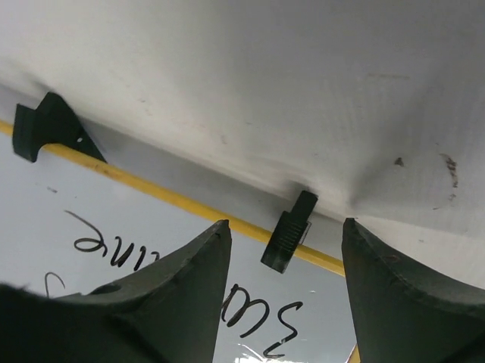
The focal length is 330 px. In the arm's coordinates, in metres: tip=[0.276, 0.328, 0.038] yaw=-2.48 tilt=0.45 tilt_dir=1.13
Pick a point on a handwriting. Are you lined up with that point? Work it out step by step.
Handwriting: at (263, 313)
Where the gripper would land: (290, 214)
Error right in the image ≈ -0.001 m
Error up in the image ≈ -0.061 m
Image right, in the arm's axes = (cos(yaw), sin(yaw)) = (cos(-2.48), sin(-2.48)) = (-0.789, -0.614)
Image up, in the arm's axes = (-sin(yaw), cos(yaw)) = (0.614, -0.789)
Move = error right · image right + error up · image up = -0.001 · (-0.789, -0.614) + (-0.061) · (0.614, -0.789) = (-0.037, 0.049) m
Target = tip + move = (0.276, 0.328) + (-0.037, 0.049) = (0.239, 0.377) m
Length of the move = √((-0.037)² + 0.049²) = 0.061 m
Lined up (within 0.02 m)? 0.061 ≥ 0.02, so no
